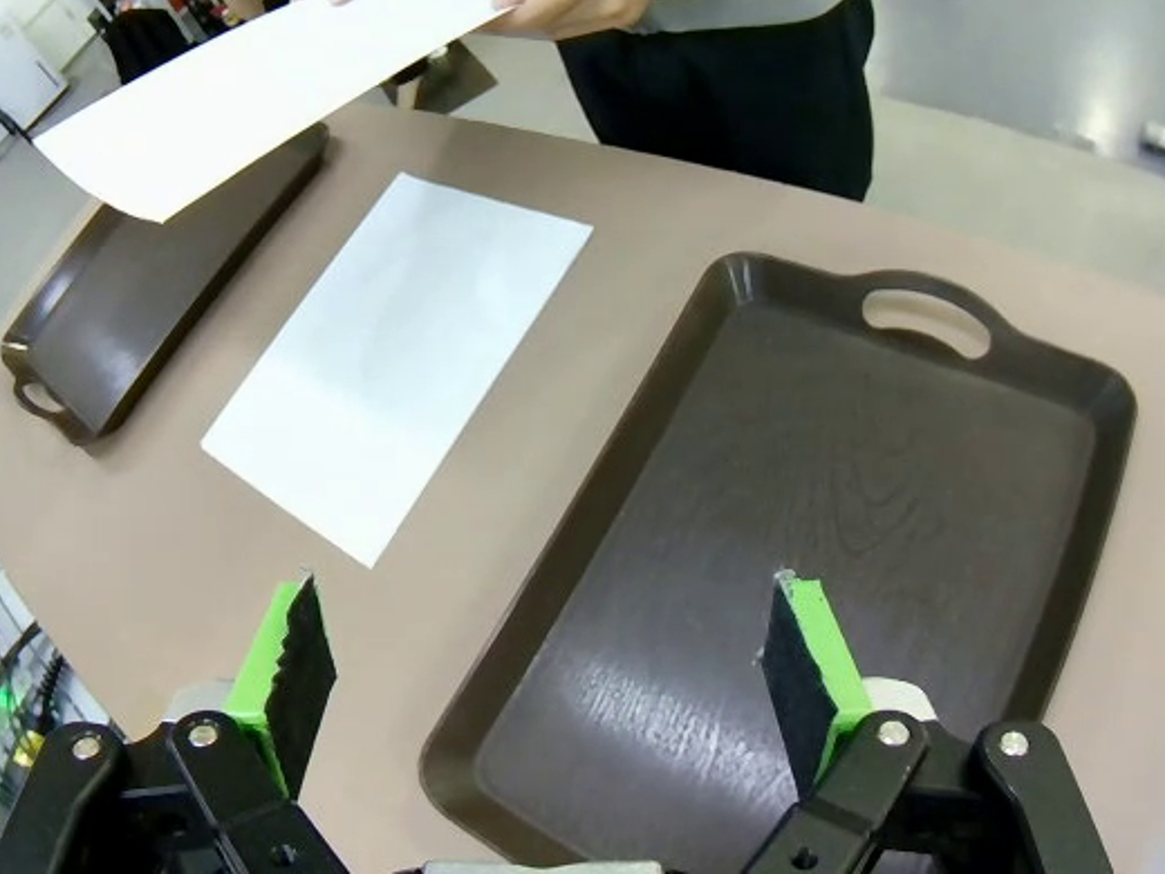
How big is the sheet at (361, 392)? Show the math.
True size ≈ 29.4 cm
Endpoints: (284, 508), (489, 201)
Size in the image = √((489 − 284)² + (508 − 201)²) = 369 px
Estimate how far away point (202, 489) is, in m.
0.598
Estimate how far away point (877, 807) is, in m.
0.075
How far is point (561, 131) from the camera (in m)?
2.031
